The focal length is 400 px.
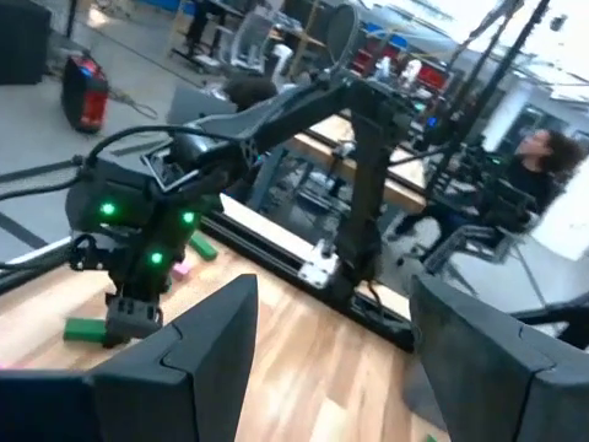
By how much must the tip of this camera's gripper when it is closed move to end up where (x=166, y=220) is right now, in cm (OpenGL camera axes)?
(-14.0, 2.1, -29.1)

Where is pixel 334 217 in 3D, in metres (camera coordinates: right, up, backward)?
(0.280, 0.021, -2.785)

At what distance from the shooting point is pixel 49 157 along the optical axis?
238.1 cm

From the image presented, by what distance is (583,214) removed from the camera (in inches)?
183.67

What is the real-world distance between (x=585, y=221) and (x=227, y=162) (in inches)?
219.82

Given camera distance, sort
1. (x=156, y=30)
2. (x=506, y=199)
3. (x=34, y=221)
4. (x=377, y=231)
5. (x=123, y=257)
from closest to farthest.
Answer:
(x=123, y=257) < (x=377, y=231) < (x=506, y=199) < (x=34, y=221) < (x=156, y=30)

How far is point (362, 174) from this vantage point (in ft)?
2.03

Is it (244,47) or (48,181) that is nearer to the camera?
(48,181)

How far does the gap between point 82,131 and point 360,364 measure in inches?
111.48

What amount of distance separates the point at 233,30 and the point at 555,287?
480.9cm

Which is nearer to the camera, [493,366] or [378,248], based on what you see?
[493,366]

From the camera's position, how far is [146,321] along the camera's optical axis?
1.315 ft

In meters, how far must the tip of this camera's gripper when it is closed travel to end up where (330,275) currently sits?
0.68

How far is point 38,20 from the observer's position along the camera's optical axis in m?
2.90

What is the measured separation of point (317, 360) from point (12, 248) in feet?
5.28

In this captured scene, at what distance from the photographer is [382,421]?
554mm

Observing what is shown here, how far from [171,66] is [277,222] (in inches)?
145.45

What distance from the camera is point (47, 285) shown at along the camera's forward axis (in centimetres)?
51.6

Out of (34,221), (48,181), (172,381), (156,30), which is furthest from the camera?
(156,30)

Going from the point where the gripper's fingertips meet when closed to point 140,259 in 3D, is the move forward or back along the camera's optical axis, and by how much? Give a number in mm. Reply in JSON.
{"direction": "forward", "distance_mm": 302}

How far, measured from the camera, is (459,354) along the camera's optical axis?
79 millimetres

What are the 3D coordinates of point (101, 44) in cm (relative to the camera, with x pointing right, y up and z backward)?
(-231.4, 210.9, -478.6)

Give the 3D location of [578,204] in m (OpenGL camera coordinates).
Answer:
(3.390, 0.198, -4.640)

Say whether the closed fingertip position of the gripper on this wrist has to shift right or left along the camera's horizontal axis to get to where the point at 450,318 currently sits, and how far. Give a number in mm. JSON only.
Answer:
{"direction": "right", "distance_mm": 20}

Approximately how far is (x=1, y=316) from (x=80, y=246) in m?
0.15

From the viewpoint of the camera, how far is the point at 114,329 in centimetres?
39.4
